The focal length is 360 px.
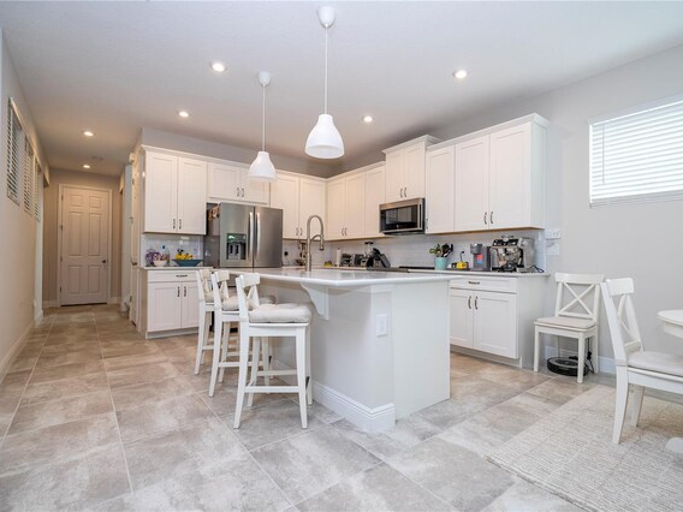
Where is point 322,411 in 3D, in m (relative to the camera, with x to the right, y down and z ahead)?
(-0.12, 1.02, 2.38)

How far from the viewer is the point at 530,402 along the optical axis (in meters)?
2.52

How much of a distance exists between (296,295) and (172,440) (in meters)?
1.25

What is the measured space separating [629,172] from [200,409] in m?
3.95

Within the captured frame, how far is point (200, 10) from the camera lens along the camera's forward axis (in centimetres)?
256

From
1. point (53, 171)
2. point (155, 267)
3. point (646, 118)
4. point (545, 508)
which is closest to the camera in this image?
point (545, 508)

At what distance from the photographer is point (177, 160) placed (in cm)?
492

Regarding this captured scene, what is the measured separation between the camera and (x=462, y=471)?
5.55 ft

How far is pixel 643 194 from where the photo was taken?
9.71ft

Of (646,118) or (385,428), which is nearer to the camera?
(385,428)

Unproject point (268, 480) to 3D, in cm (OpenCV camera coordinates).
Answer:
(-33, 102, 166)

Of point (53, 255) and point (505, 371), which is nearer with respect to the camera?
point (505, 371)

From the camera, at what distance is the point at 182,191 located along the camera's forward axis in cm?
496

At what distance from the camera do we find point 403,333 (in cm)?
227

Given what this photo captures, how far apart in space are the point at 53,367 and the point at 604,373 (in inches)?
196

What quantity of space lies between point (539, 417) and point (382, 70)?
306 centimetres

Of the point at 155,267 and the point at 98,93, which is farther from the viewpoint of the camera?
the point at 155,267

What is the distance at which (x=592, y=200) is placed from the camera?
3275 mm

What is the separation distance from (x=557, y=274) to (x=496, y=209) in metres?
0.88

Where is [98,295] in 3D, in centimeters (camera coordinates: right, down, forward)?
(-514, 83, 789)

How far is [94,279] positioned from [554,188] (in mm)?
8587

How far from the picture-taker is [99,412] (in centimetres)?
242

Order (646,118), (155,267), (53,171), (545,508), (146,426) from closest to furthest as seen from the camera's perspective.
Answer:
(545,508) < (146,426) < (646,118) < (155,267) < (53,171)
